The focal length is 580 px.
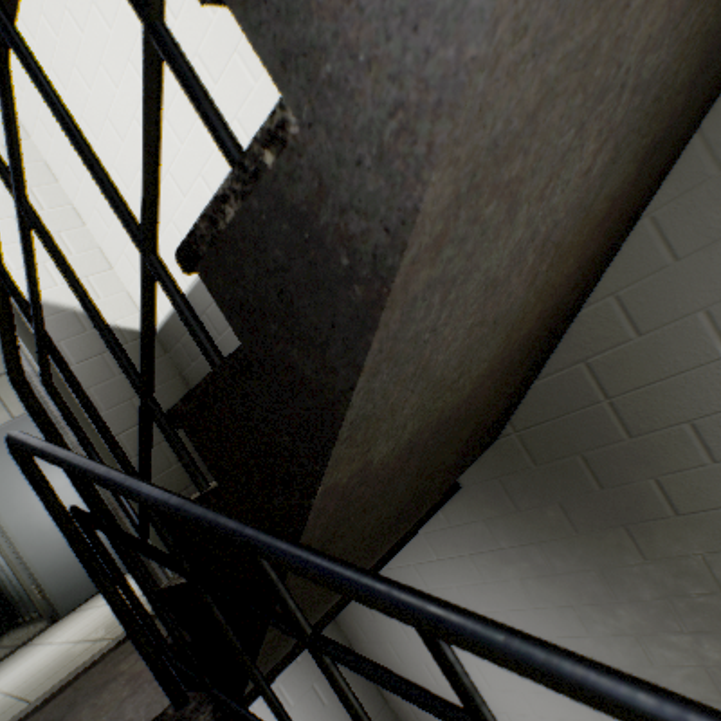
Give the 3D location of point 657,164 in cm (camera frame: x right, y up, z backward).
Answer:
(74, 48, -159)

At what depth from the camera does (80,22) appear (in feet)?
10.3

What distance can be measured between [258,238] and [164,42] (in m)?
0.29

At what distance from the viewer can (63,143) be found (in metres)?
3.64

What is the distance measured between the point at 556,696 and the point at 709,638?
92 cm

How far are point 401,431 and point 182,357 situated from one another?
2.92 metres

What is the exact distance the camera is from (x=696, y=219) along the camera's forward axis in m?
1.83

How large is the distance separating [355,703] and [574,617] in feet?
6.50

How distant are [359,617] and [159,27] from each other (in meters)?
3.53

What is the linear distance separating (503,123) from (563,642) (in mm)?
2685

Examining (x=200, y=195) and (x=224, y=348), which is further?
(x=224, y=348)

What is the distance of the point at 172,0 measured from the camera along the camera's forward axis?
271cm

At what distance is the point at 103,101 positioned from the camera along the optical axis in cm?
326

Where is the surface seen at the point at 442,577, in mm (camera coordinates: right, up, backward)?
(430, -1169, -3009)

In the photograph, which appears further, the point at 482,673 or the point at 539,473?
the point at 482,673

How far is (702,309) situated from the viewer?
1897mm

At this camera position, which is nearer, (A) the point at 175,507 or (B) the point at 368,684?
(A) the point at 175,507

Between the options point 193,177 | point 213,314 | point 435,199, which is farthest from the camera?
point 213,314

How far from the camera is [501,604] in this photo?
2.82 meters

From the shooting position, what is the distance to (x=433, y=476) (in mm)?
1741

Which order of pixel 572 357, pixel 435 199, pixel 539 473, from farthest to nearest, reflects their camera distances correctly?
pixel 539 473 → pixel 572 357 → pixel 435 199

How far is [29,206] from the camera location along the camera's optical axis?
122cm

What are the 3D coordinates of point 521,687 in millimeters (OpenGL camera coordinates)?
(846, -1737, -2949)
